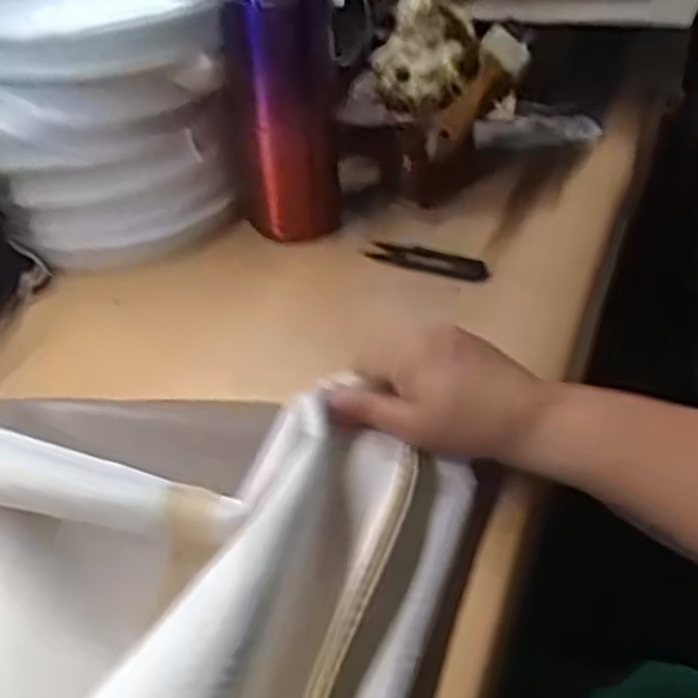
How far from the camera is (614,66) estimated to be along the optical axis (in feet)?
2.40

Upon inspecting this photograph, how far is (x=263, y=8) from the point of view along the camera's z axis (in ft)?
1.72

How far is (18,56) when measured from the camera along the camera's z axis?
21.70 inches

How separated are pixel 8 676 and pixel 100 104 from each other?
0.38m

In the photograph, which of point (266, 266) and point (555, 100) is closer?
point (266, 266)

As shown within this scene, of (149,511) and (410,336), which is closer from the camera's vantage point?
(149,511)

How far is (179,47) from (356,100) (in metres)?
0.15

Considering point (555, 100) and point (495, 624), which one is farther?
point (555, 100)

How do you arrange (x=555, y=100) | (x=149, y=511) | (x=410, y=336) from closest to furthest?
(x=149, y=511), (x=410, y=336), (x=555, y=100)

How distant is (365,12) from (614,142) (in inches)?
9.17

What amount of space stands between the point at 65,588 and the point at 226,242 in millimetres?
328

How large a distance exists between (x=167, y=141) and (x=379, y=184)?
171mm

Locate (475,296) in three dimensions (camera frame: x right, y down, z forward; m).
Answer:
(0.086, -0.033, 0.575)

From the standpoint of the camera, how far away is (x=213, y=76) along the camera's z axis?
1.947ft

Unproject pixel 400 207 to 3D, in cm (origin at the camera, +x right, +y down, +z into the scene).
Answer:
(4.0, -10.4, 65.2)

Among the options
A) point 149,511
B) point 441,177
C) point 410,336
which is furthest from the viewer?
point 441,177

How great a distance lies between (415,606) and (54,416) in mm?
201

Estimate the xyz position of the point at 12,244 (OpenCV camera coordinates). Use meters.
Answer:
(-0.235, -0.069, 0.603)

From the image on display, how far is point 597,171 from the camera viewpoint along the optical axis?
2.288 ft

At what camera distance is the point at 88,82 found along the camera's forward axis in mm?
560

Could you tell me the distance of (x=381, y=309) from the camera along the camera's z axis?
595mm

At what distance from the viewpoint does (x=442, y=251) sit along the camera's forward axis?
24.05 inches

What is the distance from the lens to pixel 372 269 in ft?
2.02
